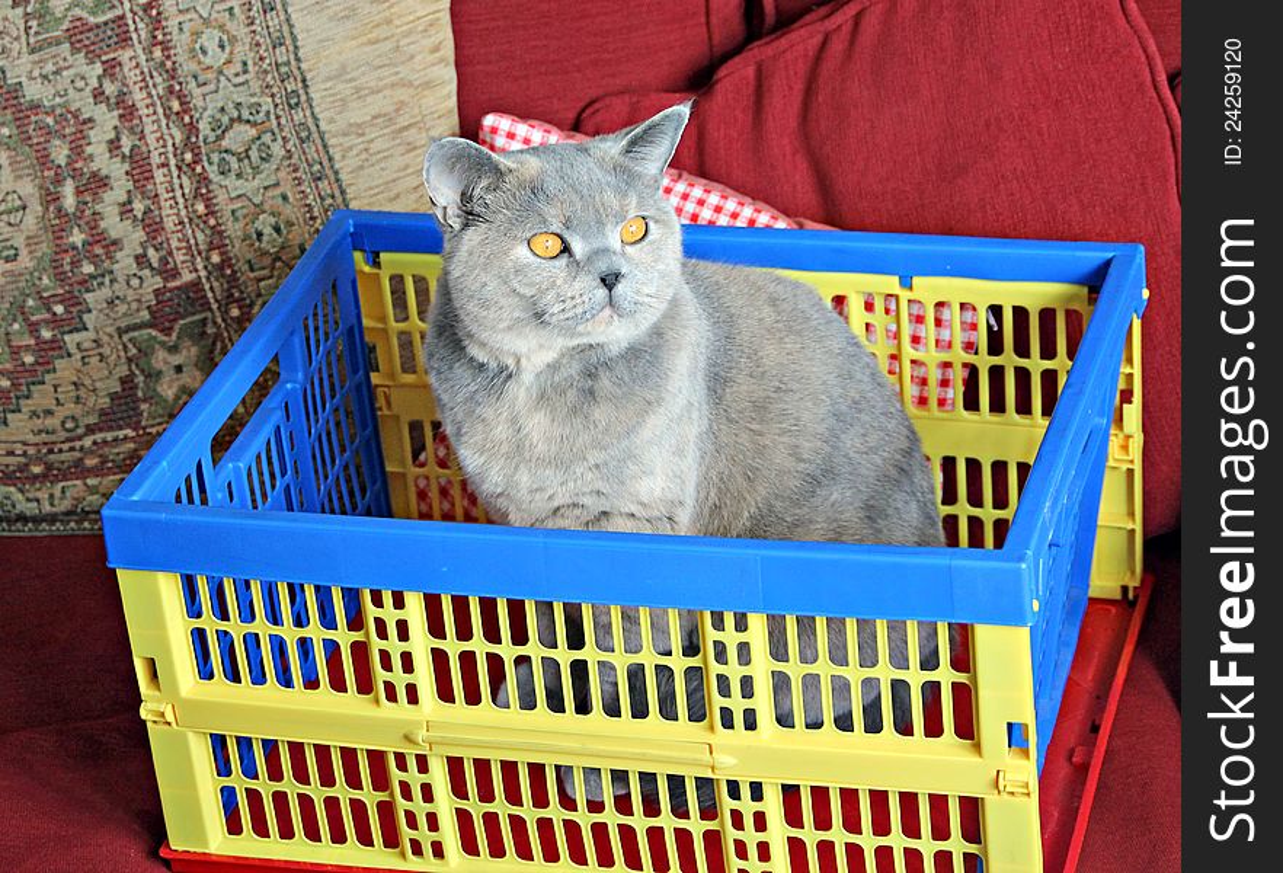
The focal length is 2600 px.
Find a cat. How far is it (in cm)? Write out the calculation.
Position in the image: (650, 383)
Edges: (429, 150), (924, 656)
Apparent span = √((924 - 429)² + (656 - 150)²) = 708 px
True span ≈ 34.1 cm
Depth = focal length · true span / apparent span = 2600 · 34.1 / 708 = 125.2 cm
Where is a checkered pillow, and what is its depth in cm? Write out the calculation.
Position in the image: (675, 182)
Edges: (483, 121), (800, 226)
Apparent span = √((800 - 483)² + (226 - 121)²) = 334 px
True span ≈ 18.9 cm
Depth = focal length · true span / apparent span = 2600 · 18.9 / 334 = 147.1 cm
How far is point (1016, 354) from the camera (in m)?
1.44
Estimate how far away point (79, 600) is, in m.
1.50
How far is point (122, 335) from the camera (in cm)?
155.0
